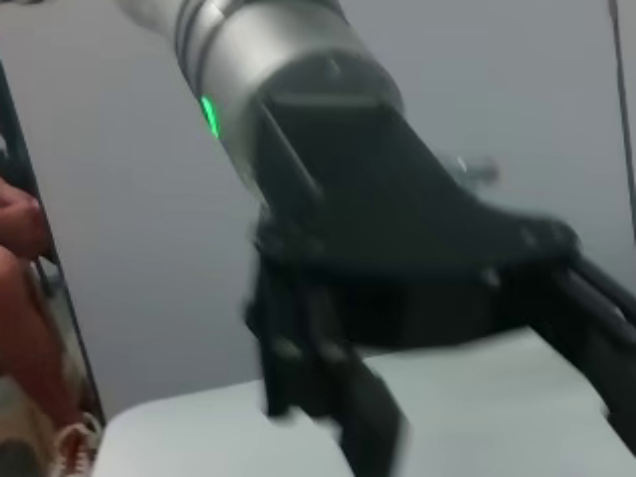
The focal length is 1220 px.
Operator: What's the depth to the surface at (275, 451), in centimetres? Roughly is fine. Answer in a sentence.
Robot: The surface at (275, 451) is at a depth of 65 cm.
Operator: What's the depth to the surface at (451, 255), in centimetres? Roughly is fine. Answer in a sentence.
Robot: The surface at (451, 255) is at a depth of 38 cm.
Operator: What's the depth to the surface at (19, 209), in centimetres? Roughly is fine. Answer in a sentence.
Robot: The surface at (19, 209) is at a depth of 239 cm.
Operator: What's the depth to the surface at (612, 55), in centimetres? Roughly is fine. Answer in a sentence.
Robot: The surface at (612, 55) is at a depth of 77 cm.
Operator: What's the depth to the surface at (360, 199), in centimetres? Roughly is fine. Answer in a sentence.
Robot: The surface at (360, 199) is at a depth of 40 cm.
Operator: What's the depth to the surface at (481, 421), in centimetres? Roughly is fine. Answer in a sentence.
Robot: The surface at (481, 421) is at a depth of 64 cm.
